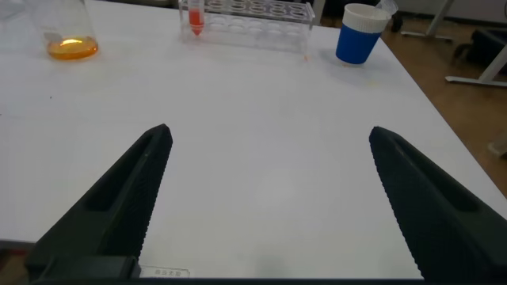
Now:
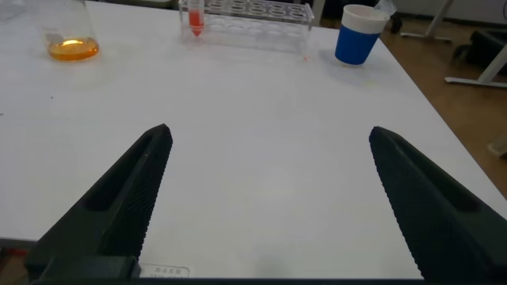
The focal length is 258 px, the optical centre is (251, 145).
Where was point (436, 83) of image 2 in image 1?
[437, 82]
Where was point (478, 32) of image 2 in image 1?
[479, 31]
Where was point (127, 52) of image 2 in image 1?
[126, 51]
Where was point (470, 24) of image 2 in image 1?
[470, 23]
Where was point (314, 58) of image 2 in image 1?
[315, 57]
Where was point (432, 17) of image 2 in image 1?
[432, 15]
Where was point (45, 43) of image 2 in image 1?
[44, 43]
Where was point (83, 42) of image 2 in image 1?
[82, 41]
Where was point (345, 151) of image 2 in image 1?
[346, 151]
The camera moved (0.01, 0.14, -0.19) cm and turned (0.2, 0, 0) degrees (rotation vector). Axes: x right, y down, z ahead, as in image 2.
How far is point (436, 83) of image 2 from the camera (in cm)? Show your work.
Match in image 1: (437, 82)
Lens distortion: small
Corrected for the turn = (437, 82) rotated by (-0.2, 0, 0) degrees = (437, 83)
Parallax in x = 437 - 436 = 1 px, too small to triangulate
Depth by eye ≈ 201.6 cm
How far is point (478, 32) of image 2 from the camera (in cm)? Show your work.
Match in image 1: (479, 31)
Lens distortion: small
Corrected for the turn = (479, 31) rotated by (-0.2, 0, 0) degrees = (479, 32)
Parallax in x = 479 - 478 = 1 px, too small to triangulate
Depth by eye ≈ 221.0 cm
